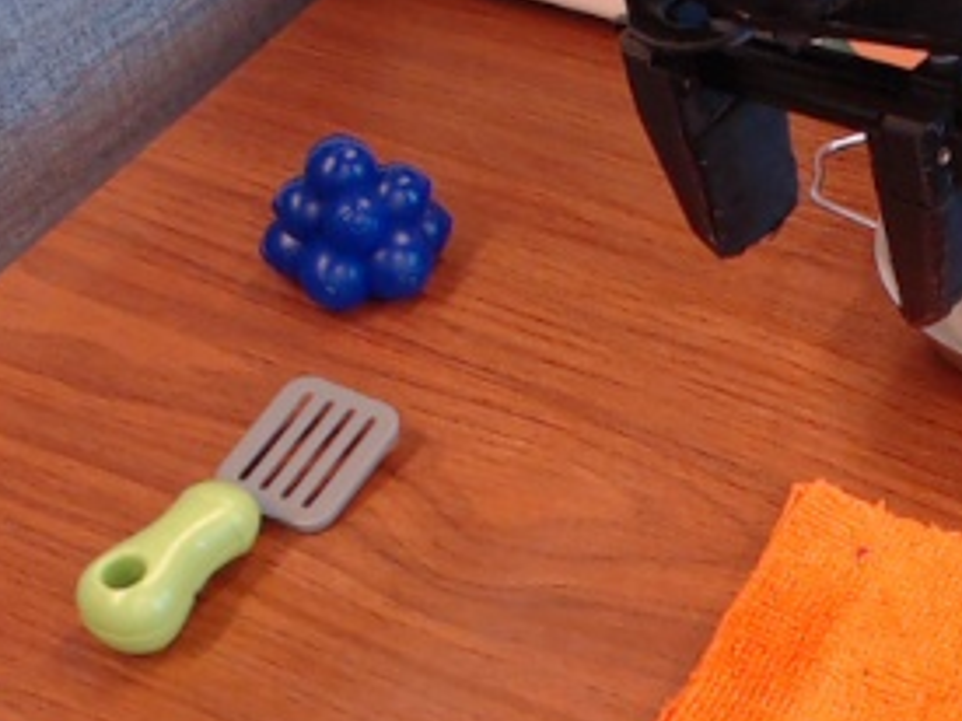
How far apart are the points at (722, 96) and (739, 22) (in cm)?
3.9
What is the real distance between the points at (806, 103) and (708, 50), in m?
0.025
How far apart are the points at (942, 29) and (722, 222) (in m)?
0.086
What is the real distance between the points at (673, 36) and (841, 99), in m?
0.041
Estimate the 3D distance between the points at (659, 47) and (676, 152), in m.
0.023
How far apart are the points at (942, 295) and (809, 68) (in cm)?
5.0
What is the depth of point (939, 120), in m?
0.376
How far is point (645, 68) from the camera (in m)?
0.418
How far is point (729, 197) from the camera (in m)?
0.441
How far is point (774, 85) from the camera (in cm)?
41.0
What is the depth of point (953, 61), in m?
0.381
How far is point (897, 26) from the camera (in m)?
0.373
